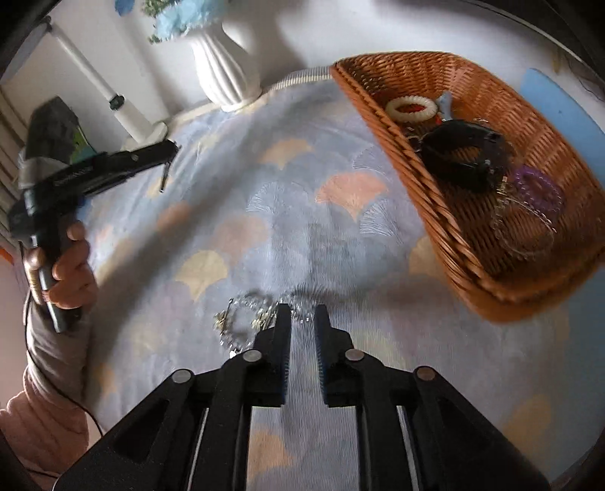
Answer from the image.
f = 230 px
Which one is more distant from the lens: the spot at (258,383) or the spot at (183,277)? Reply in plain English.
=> Comparing the spot at (183,277) and the spot at (258,383), the more distant object is the spot at (183,277).
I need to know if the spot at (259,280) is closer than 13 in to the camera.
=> yes
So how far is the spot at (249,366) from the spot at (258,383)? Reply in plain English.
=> From the spot at (249,366) to the spot at (258,383) it is 0.3 in.
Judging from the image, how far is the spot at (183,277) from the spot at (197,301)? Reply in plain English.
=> Straight-line distance, the spot at (183,277) to the spot at (197,301): 1.2 in.
